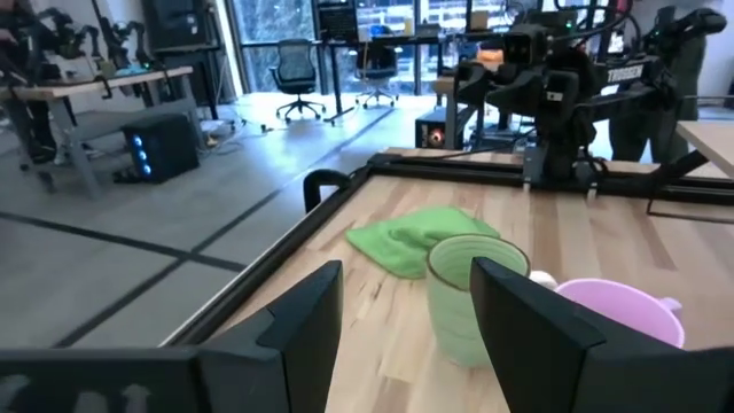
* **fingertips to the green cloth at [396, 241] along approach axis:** 36cm.
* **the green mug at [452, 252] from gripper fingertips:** 26cm.
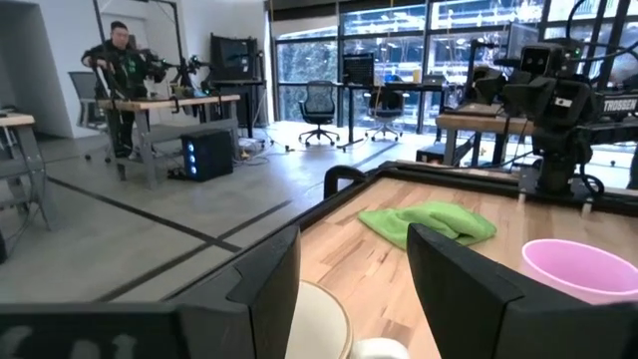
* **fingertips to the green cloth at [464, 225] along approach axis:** 33cm.
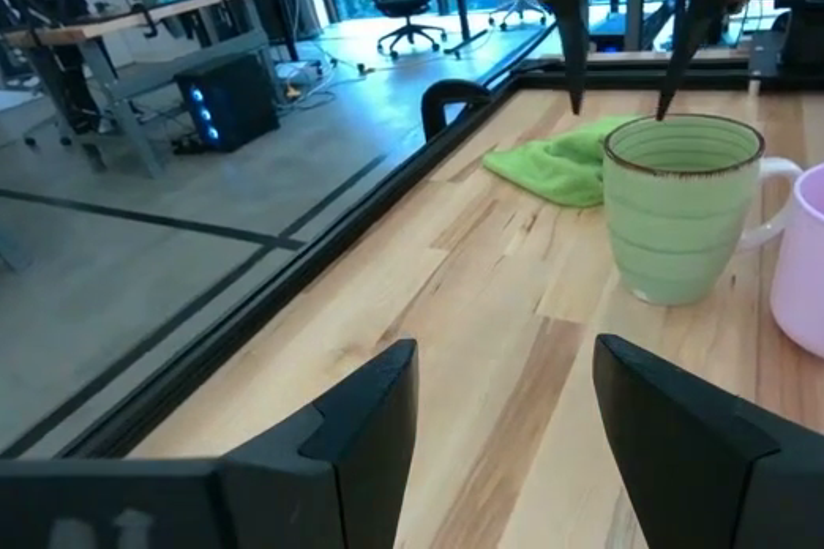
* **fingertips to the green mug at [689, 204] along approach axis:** 18cm.
